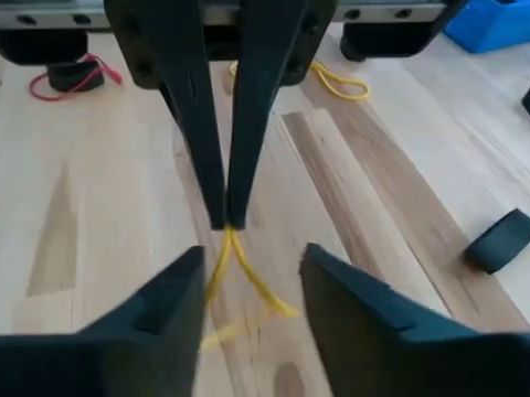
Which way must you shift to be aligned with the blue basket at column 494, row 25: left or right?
Right, that's it.
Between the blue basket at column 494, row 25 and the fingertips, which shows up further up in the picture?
In the picture, the blue basket at column 494, row 25 appears further up.
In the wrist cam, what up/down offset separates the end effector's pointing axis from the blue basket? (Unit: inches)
It's 3.6 in up.
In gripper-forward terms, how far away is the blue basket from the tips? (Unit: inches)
About 11.8 in, forward only.
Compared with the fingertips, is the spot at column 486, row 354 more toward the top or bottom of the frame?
The spot at column 486, row 354 is nearer the bottom of the frame than the fingertips.
